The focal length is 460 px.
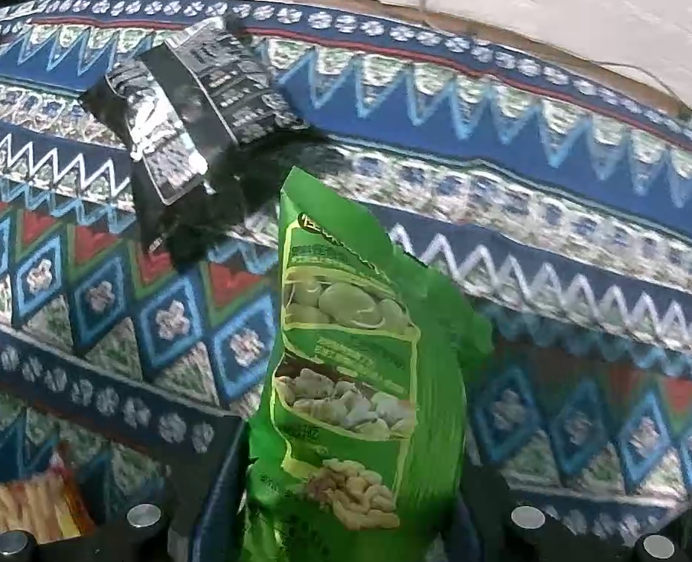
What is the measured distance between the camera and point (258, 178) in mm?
179

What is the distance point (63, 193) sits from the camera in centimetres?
19.3

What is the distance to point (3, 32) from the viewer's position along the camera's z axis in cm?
23.9

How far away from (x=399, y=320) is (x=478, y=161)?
0.413 feet

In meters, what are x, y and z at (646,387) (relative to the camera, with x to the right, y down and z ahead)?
(0.136, 0.045, 0.171)

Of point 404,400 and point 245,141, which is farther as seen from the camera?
point 245,141

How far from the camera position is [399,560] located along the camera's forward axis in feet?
0.264

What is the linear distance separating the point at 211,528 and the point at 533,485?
0.449ft

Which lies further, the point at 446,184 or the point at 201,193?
the point at 446,184

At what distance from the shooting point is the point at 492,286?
185mm

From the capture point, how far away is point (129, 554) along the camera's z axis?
6.1 cm

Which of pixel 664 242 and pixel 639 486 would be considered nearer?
pixel 639 486

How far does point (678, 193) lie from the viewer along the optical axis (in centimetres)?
18.6

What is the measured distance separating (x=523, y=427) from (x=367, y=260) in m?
0.112

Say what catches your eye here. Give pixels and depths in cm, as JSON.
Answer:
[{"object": "worktop", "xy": [614, 312], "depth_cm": 18.1}, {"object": "green bag", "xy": [357, 430], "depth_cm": 8.5}, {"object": "black bag", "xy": [193, 117], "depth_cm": 16.8}]

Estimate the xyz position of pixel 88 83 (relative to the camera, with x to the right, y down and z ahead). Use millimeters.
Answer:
(-143, -114, 211)

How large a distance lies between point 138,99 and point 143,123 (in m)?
0.013

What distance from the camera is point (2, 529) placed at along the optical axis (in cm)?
9.9
